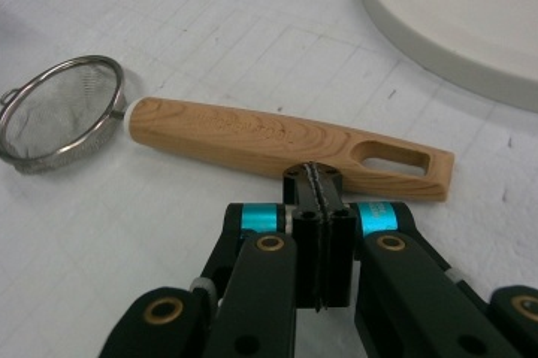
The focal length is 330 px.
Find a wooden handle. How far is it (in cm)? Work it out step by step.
Location: (257, 142)
Endpoints: (125, 117), (450, 177)
Apparent span = √((450 − 125)² + (177 − 117)²) = 330 px
Physical span ≈ 12.2 cm
Depth = focal length × physical span / apparent span = 330 × 12.2 / 330 = 12.2 cm
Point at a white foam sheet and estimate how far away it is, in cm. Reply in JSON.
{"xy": [93, 233], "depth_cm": 13.5}
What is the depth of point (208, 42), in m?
0.172
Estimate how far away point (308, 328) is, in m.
0.090
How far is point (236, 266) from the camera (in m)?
0.062
